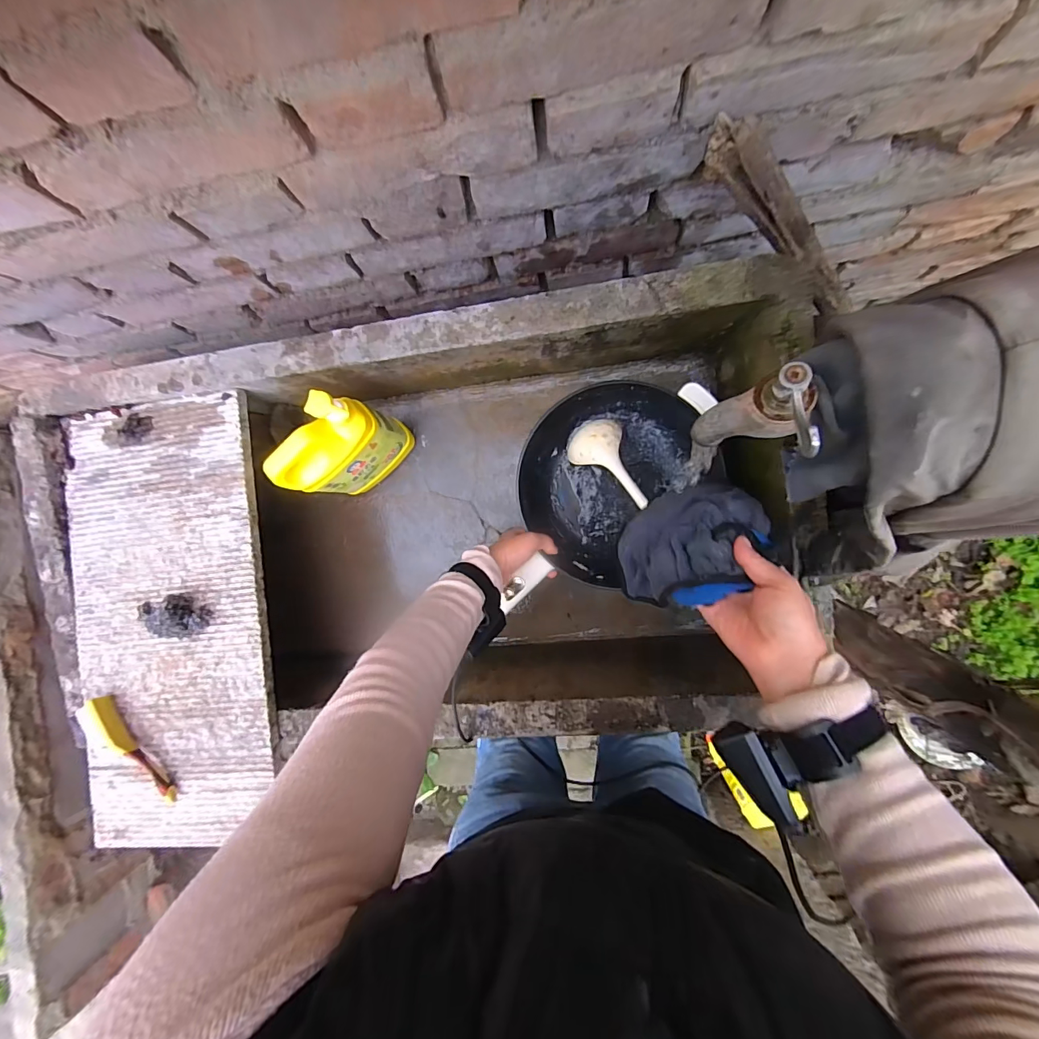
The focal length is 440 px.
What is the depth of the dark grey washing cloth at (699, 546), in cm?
45.4
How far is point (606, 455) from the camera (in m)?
0.601
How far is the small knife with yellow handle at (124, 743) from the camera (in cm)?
58.9
